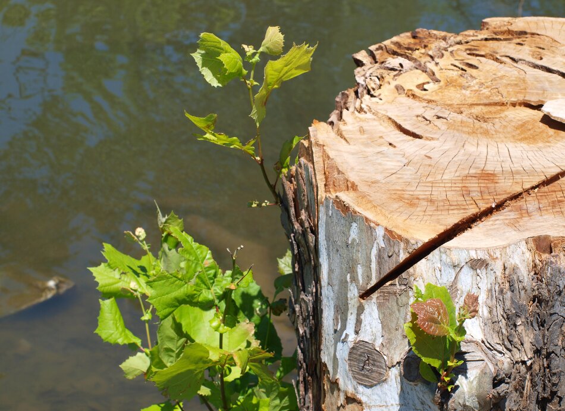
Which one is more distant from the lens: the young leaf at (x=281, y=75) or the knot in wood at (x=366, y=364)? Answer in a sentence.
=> Between the knot in wood at (x=366, y=364) and the young leaf at (x=281, y=75), the one that lies farther from the camera is the young leaf.
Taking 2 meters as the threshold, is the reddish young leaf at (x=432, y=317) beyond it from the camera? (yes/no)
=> no
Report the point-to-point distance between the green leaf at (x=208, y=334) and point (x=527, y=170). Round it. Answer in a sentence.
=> The real-world distance between the green leaf at (x=208, y=334) and point (x=527, y=170) is approximately 0.52 meters.
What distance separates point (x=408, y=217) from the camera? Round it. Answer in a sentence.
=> In this image, the depth of point (x=408, y=217) is roughly 1.10 meters.
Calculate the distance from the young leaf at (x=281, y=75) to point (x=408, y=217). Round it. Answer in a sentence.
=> Taking depth into account, the young leaf at (x=281, y=75) and point (x=408, y=217) are 0.29 meters apart.
